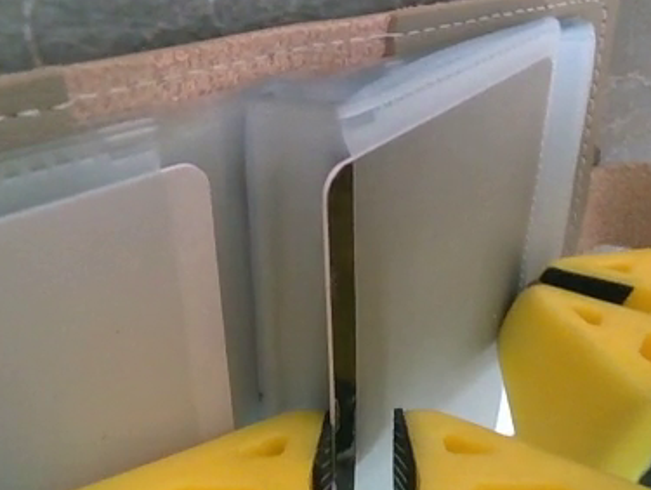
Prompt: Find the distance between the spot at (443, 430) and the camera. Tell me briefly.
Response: From the lens, the spot at (443, 430) is about 8.4 centimeters away.

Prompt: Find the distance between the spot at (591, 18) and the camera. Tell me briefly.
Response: From the lens, the spot at (591, 18) is about 12.3 centimeters away.

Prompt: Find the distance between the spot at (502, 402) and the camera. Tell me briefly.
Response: From the lens, the spot at (502, 402) is about 14.1 centimeters away.

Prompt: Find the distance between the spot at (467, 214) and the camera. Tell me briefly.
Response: From the lens, the spot at (467, 214) is about 10.5 centimeters away.

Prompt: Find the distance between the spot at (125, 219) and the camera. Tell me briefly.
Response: From the lens, the spot at (125, 219) is about 6.8 centimeters away.

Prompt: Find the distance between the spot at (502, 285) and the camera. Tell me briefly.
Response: From the lens, the spot at (502, 285) is about 12.4 centimeters away.

